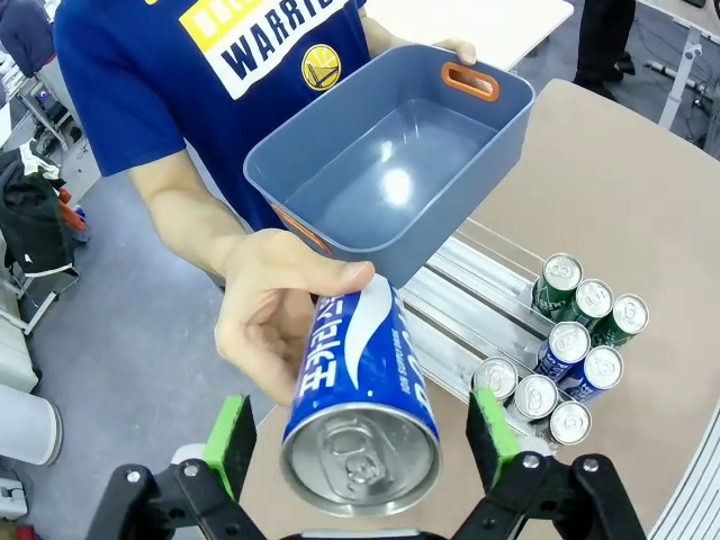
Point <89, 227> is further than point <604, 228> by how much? 1702 millimetres.
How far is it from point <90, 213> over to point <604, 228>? 2959 millimetres.
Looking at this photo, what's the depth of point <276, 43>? 438 millimetres.
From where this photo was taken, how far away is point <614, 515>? 71 millimetres.
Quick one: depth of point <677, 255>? 565 millimetres.
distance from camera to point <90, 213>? 2399 millimetres.
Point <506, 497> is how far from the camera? 85 millimetres.
